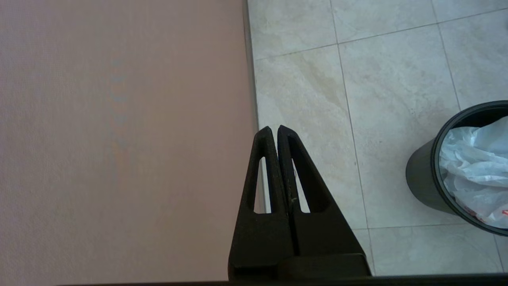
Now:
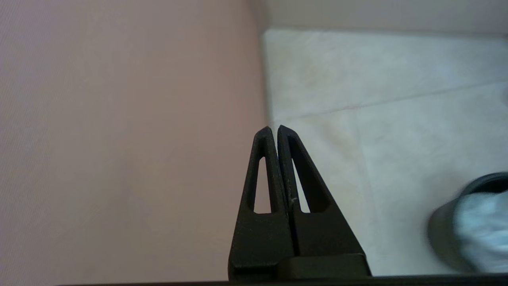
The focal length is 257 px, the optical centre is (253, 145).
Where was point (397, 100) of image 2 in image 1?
[388, 34]
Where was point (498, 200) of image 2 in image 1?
[478, 134]
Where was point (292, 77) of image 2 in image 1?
[275, 10]
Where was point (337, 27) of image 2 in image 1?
out of view
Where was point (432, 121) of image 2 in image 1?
[423, 57]
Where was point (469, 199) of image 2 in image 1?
[449, 134]
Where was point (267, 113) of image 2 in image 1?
[249, 52]
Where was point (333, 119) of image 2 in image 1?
[318, 57]
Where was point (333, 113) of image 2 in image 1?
[318, 49]
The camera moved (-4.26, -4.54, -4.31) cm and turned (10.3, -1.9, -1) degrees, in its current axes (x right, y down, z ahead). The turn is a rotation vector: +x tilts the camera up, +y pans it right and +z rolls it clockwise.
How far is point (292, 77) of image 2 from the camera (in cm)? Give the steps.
Same point in image 1: (275, 10)
Lens distortion: small
Without the rotation = (275, 10) rotated by (-10.3, 1.9, 1) degrees = (284, 64)
Disparity in y = 64 − 77 = -13 px
Pixels from centre = 64 − 145 = -81 px
Depth = (focal length × move down − pixels from centre × move ahead) ÷ disparity = (257 × (-4.54) − (-81) × (-4.31)) ÷ (-13) = (-1166.78 − 349.11) ÷ (-13) = -1515.89 ÷ (-13) = 116.6 cm
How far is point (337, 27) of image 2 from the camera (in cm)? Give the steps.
Same point in image 1: out of view, so can't triangulate
Depth by eye ≈ 117.2 cm
